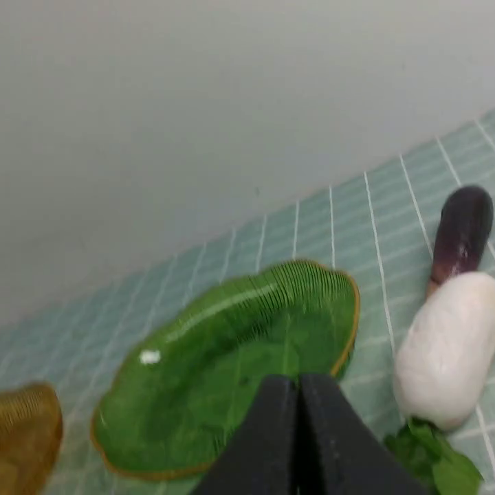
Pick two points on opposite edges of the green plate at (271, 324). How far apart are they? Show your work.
Actual span ≈ 24.3 cm
Opposite edges: (101, 454), (351, 278)
Apparent span = √((351 - 101)² + (454 - 278)²) = 306 px
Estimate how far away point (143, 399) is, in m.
0.562
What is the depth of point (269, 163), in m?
0.792
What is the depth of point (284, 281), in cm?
58.4
